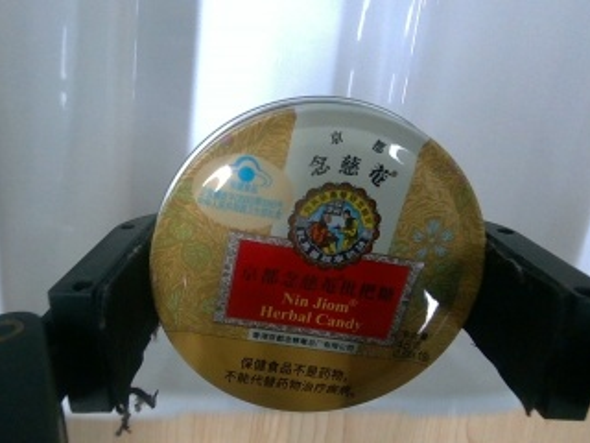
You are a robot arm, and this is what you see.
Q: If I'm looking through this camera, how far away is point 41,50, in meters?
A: 0.193 m.
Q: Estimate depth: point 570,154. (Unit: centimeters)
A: 27.0 cm.
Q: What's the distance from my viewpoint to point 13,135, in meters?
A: 0.201 m.
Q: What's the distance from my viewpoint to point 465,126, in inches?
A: 9.9 in.
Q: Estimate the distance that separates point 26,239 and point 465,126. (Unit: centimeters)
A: 26.6 cm.
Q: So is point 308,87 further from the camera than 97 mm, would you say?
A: Yes.
